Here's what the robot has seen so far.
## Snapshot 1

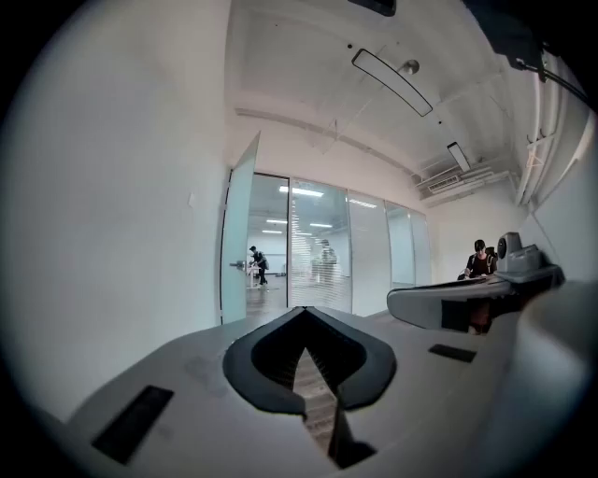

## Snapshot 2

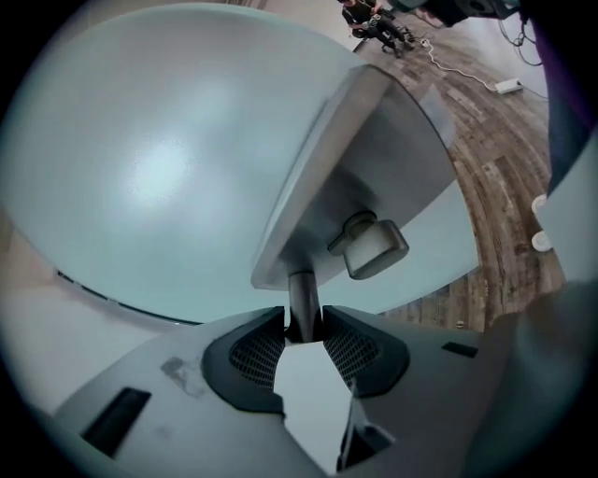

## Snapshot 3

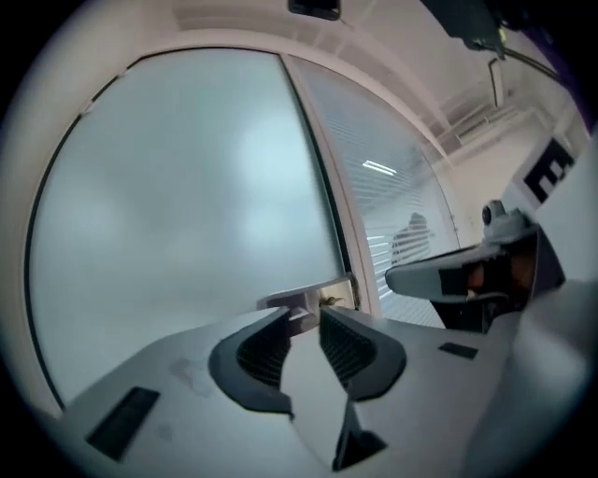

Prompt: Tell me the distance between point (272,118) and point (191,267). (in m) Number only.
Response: 0.42

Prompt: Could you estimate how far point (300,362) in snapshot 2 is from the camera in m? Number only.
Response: 0.47

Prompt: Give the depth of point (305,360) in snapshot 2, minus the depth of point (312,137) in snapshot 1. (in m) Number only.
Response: -1.85

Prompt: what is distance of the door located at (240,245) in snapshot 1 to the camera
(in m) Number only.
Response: 1.09

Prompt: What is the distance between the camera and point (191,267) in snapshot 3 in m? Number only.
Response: 0.19

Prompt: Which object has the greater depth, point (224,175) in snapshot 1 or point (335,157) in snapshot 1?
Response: point (335,157) in snapshot 1

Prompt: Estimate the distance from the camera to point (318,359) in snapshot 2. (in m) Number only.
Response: 0.49

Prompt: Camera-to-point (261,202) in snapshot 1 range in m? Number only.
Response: 1.90

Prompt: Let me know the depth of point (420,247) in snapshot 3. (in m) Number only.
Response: 0.43

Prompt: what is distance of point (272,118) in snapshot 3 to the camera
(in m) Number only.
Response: 0.33

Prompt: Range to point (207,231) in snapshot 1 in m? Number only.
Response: 1.26

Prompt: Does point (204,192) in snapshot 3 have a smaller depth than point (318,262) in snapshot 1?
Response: yep

